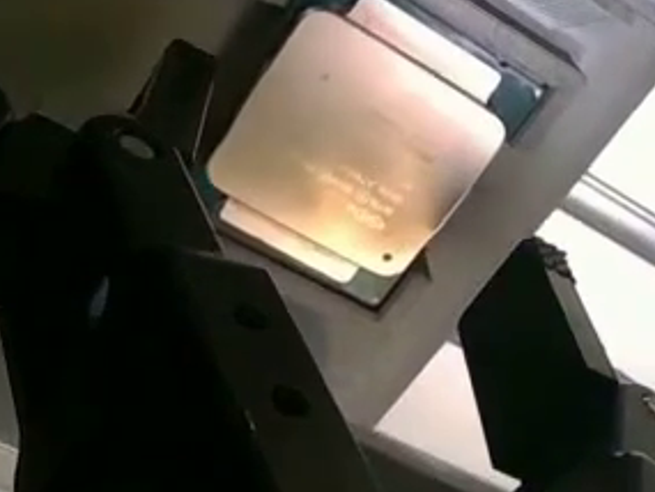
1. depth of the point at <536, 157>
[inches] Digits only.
6.8
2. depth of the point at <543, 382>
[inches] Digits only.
5.2
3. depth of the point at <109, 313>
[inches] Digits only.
3.7
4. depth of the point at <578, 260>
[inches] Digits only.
7.8
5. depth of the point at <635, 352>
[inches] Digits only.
8.3
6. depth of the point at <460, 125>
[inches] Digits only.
6.1
